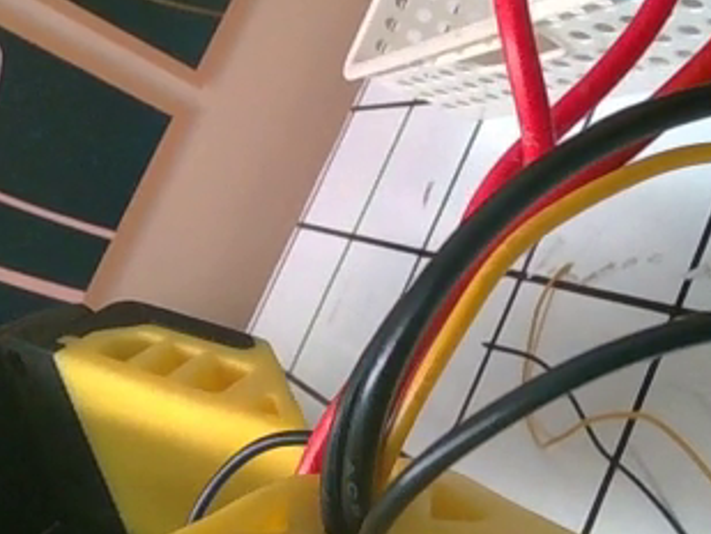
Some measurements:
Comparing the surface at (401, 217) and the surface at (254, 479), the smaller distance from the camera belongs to the surface at (254, 479).
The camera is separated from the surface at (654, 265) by 35 cm.
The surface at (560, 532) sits 8 cm from the camera.
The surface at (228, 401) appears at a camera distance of 16 cm.
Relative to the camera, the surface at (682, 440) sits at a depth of 31 cm.
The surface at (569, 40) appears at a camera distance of 36 cm.
